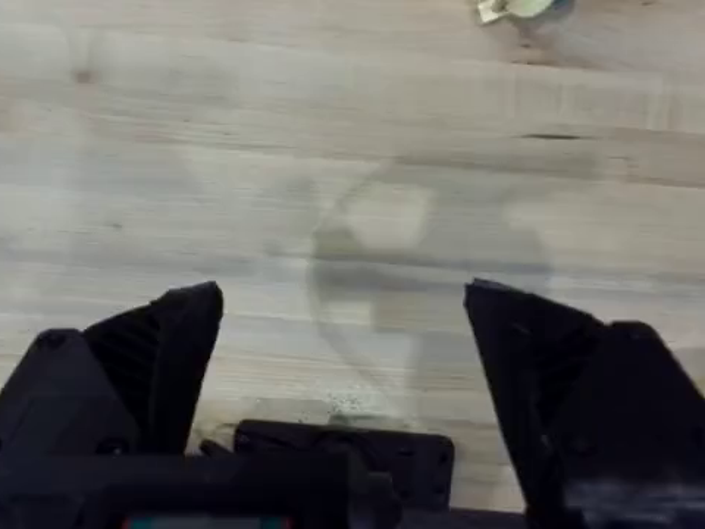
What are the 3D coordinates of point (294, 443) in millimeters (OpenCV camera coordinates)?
(-53, 162, 489)

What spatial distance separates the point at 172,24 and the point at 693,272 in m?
0.502

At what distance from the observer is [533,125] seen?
46.2cm

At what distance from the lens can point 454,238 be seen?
475 mm

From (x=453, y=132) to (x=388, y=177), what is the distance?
0.067m

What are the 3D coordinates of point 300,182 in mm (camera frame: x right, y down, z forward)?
(-46, -72, 468)

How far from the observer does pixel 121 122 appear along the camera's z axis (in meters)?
0.461

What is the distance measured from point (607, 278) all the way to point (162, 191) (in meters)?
0.400

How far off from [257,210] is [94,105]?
0.549 feet

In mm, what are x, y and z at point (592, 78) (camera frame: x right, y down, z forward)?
(203, -158, 458)

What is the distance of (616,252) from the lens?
18.81 inches

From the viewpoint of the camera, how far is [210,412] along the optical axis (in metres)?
0.497

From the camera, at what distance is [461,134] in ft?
1.521

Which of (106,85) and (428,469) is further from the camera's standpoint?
(428,469)

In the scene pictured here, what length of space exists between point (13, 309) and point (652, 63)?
0.600m

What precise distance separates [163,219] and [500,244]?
0.298 meters

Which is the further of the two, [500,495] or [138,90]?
[500,495]

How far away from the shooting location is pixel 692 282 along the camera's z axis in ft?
1.580

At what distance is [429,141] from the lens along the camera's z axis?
464mm

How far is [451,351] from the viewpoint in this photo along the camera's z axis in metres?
0.489

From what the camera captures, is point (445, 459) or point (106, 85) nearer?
point (106, 85)
